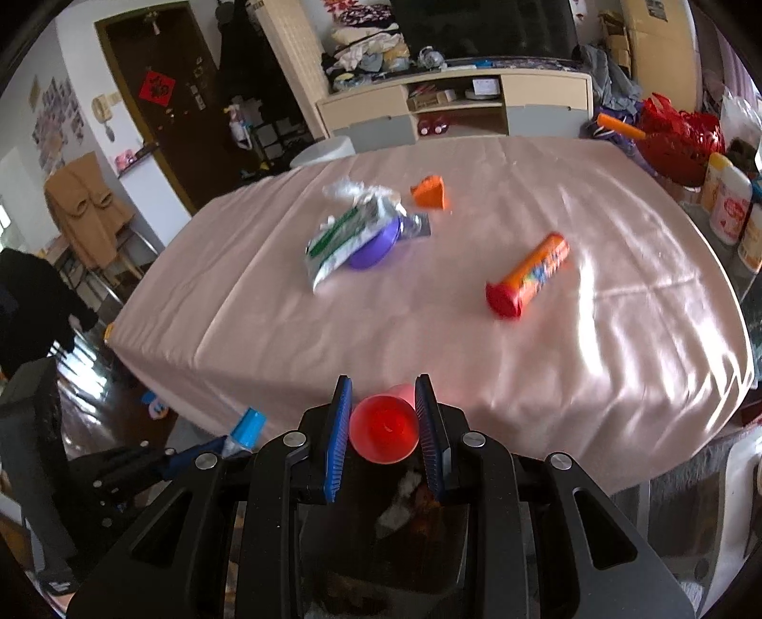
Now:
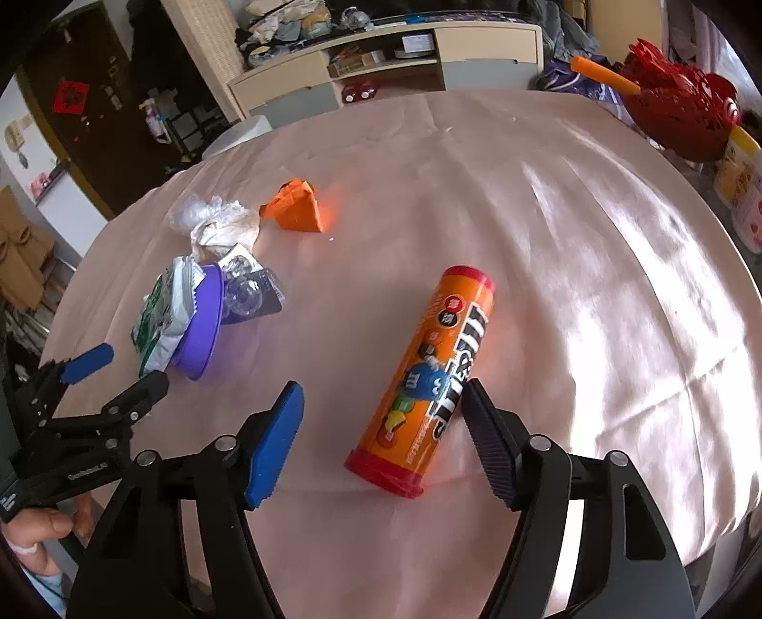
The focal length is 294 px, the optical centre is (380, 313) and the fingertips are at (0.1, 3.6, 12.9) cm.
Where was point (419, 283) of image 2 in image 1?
[502, 236]
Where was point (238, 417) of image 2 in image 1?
[401, 285]
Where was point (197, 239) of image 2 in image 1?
[358, 201]
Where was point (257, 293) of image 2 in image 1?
[419, 224]
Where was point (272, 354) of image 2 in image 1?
[422, 258]
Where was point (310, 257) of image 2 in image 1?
[438, 219]
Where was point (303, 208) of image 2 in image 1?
[435, 193]
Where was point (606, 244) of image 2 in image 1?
[601, 225]
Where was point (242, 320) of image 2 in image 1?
[404, 239]
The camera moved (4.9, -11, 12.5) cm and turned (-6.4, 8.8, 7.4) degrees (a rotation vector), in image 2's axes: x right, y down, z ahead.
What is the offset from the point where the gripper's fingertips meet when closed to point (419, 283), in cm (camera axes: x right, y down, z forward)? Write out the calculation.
In image 1: (502, 236)
Lens distortion: too large to triangulate
Estimated depth: about 15.5 cm
Right of the camera = (x - centre x) * depth / focal length = (419 - 380) * 15.5 / 294 = 2.1 cm
Down from the camera = (y - centre y) * depth / focal length = (283 - 313) * 15.5 / 294 = -1.6 cm
From the fingertips = (right, down, depth) - fingertips = (2.1, -1.6, 15.5) - (0.1, 3.6, 12.9) = (2.0, -5.2, 2.6) cm
Between the fingers? no
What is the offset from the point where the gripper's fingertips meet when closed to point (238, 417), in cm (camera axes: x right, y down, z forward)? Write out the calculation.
In image 1: (401, 285)
Lens distortion: too large to triangulate
Estimated depth: about 13.8 cm
Right of the camera: about -7.6 cm
Down from the camera: about 5.6 cm
From the fingertips = (right, down, depth) - fingertips = (-7.6, 5.6, 13.8) - (0.1, 3.6, 12.9) = (-7.7, 2.0, 0.9) cm
Between the fingers? no
